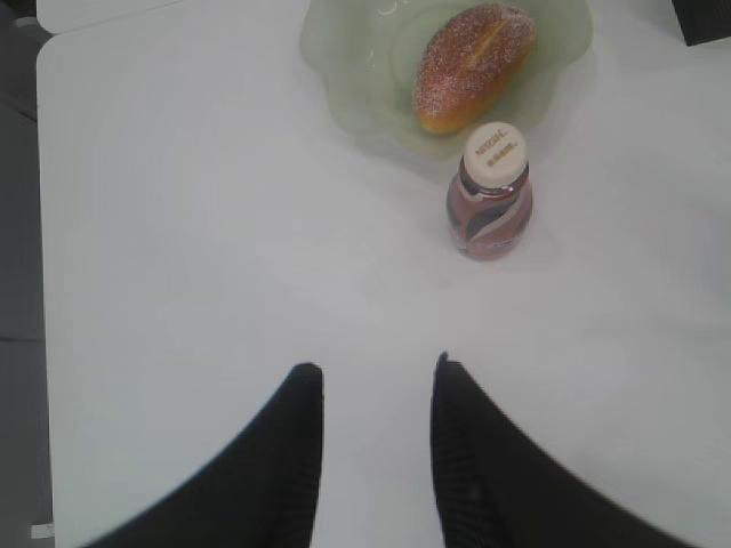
- To reach the bread, how far do I go left or right, up or down, forward or back? Report lengths in cm.
= 7.5 to the right, 6.2 up, 33.2 forward
